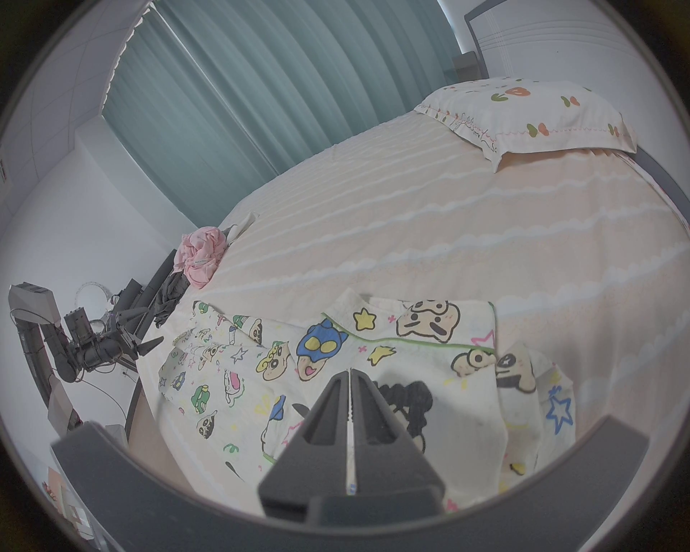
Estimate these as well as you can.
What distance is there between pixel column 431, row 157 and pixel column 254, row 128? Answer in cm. 153.1 cm
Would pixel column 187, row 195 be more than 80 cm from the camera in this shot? yes
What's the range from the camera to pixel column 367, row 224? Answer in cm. 27.5 cm.
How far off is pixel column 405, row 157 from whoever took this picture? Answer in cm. Approximately 37.6 cm.
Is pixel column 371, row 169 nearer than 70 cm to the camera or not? yes
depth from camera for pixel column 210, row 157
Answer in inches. Roughly 52.4 in from the viewpoint.
